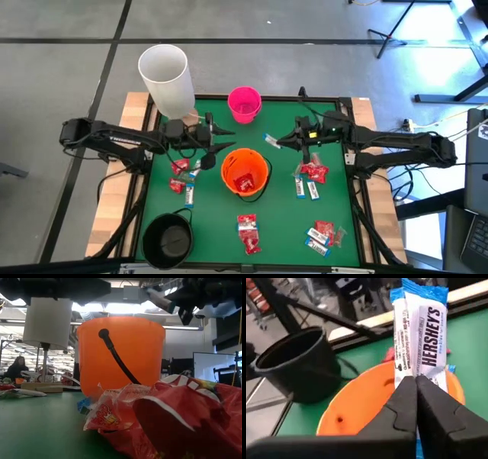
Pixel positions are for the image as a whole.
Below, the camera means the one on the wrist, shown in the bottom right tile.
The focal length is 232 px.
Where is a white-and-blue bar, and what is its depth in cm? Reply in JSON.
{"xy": [418, 336], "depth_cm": 12.1}
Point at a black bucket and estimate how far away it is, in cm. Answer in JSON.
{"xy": [299, 362], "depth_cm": 47.0}
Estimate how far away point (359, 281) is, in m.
0.297
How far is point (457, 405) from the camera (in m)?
0.076
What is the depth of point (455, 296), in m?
0.738
